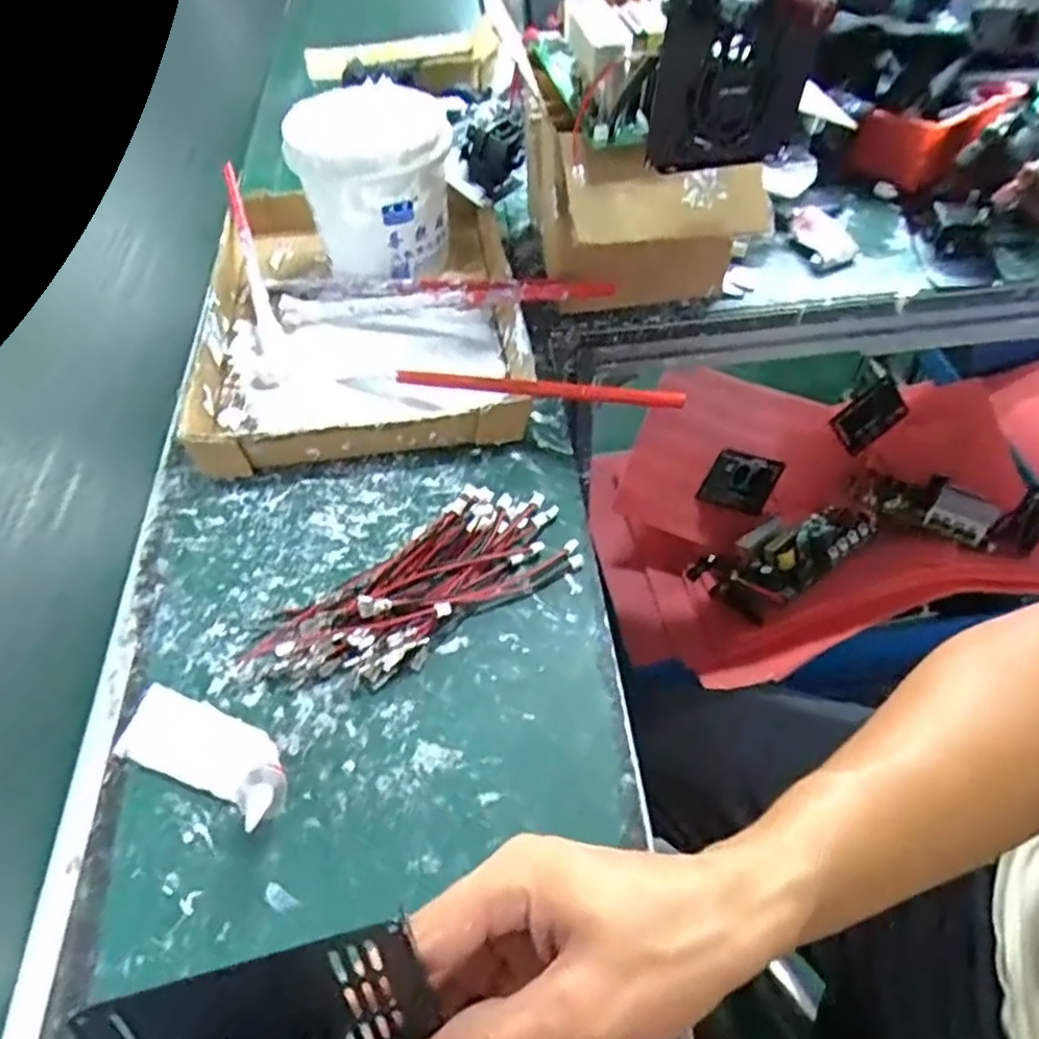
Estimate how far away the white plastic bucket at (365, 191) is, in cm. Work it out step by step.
Endpoints: (367, 81), (365, 279)
Actual span ~ 16.6 cm
Apparent span = sqrt((367 - 365)**2 + (279 - 81)**2) = 198 px
Focal length ~ 690 px
Depth = focal length * actual span / apparent span = 690 * 16.6 / 198 = 57.8 cm
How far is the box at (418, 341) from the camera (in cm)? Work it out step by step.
Endpoints: (188, 370), (535, 370)
Actual span ~ 28.5 cm
Apparent span = 535 - 188 = 347 px
Depth = focal length * actual span / apparent span = 690 * 28.5 / 347 = 56.7 cm
